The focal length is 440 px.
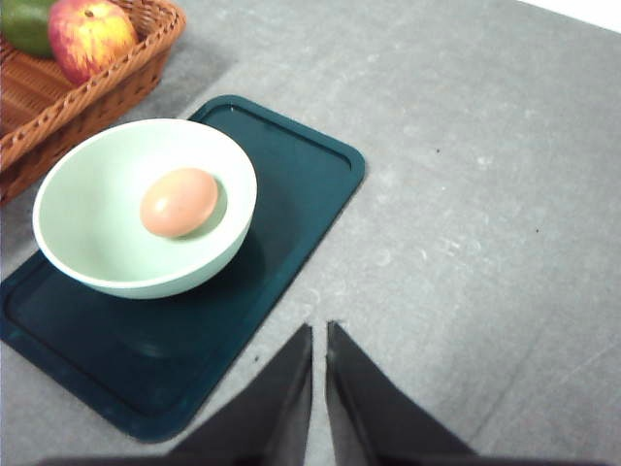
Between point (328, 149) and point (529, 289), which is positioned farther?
point (328, 149)

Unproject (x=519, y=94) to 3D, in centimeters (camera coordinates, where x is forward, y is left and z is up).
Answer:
(44.6, -20.3, 13.9)

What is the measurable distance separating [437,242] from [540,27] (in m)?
0.346

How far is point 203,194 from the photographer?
30.7 cm

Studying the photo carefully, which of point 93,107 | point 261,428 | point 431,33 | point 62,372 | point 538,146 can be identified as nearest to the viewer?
point 261,428

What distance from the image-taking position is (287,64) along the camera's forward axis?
1.501 ft

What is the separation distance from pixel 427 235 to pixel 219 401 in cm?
19.3

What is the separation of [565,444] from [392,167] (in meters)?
0.234

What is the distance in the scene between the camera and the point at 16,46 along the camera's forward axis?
401 mm

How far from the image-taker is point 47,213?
0.890 feet

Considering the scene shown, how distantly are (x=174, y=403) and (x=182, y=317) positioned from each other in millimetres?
55

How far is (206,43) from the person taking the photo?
471 millimetres

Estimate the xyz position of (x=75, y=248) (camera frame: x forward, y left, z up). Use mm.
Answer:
(282, 156, -10)

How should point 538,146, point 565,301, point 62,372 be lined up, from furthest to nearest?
point 538,146
point 565,301
point 62,372

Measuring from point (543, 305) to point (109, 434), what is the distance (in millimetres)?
295

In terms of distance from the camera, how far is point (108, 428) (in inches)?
10.10

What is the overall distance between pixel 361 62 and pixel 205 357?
33.8cm

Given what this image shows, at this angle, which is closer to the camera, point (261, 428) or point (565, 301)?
point (261, 428)

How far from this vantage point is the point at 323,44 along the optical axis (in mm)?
479

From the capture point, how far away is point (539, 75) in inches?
18.32

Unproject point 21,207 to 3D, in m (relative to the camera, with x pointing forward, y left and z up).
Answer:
(0.341, 0.230, 0.019)

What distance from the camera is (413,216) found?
354 millimetres

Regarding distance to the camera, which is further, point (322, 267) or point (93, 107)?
point (93, 107)
